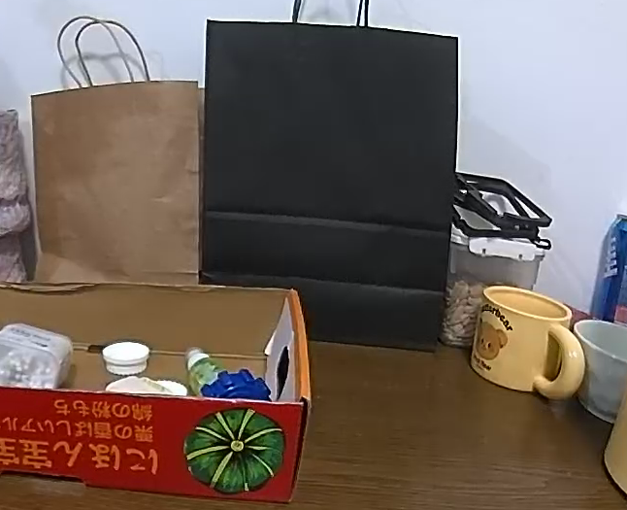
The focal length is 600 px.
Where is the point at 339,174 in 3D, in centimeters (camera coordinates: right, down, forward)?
(2.7, -7.9, 58.8)

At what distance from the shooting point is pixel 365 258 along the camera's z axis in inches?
23.67

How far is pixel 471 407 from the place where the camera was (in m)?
0.499

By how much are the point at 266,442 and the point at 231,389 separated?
6.3 cm

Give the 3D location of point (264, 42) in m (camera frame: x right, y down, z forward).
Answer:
(-0.037, -0.212, 0.568)

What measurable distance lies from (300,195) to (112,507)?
0.363m

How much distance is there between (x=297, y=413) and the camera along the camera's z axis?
1.056ft

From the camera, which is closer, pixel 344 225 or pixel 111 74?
pixel 344 225

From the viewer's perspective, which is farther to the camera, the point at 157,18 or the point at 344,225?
the point at 157,18

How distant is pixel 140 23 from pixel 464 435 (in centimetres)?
55.5

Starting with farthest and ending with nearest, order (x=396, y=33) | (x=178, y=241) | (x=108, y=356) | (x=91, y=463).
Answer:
1. (x=178, y=241)
2. (x=396, y=33)
3. (x=108, y=356)
4. (x=91, y=463)

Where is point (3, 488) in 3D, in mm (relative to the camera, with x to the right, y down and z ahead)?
(-189, 141, 310)

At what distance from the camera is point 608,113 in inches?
26.95

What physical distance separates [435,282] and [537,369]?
13.5cm

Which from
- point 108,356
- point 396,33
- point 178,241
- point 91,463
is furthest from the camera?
point 178,241

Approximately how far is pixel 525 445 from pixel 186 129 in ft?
1.484

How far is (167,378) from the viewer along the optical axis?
1.605 feet

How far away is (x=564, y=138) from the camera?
2.272 ft

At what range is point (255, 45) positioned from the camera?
0.568 m

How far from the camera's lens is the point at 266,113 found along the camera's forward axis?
0.578m

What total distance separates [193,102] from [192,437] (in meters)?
0.413

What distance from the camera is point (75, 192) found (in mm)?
636

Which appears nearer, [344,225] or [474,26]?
[344,225]
